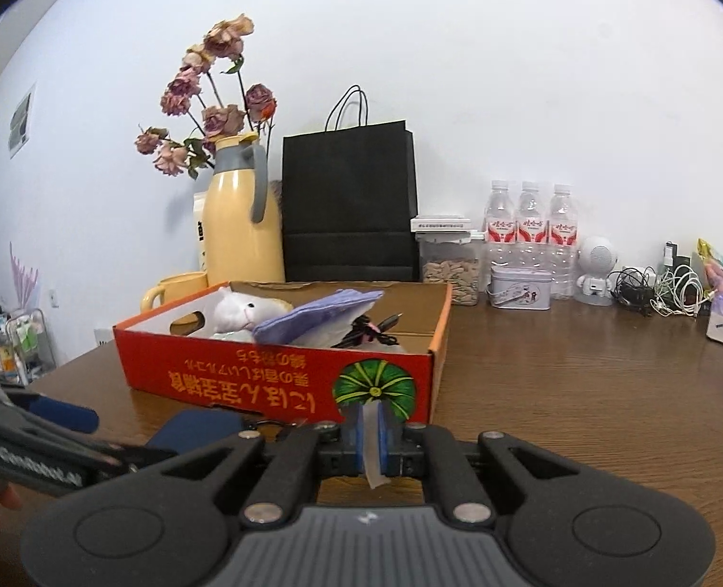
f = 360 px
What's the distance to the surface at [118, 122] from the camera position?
87.6 centimeters
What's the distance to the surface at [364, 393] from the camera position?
23.4 centimeters
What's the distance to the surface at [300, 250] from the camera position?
67.5 centimeters
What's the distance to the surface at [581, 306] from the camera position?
56.5 centimeters
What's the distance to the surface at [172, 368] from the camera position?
28.6 centimeters
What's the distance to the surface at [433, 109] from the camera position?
64.9 centimeters
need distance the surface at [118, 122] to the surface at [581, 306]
139.1 centimeters
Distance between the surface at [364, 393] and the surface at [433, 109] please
62.8 centimeters
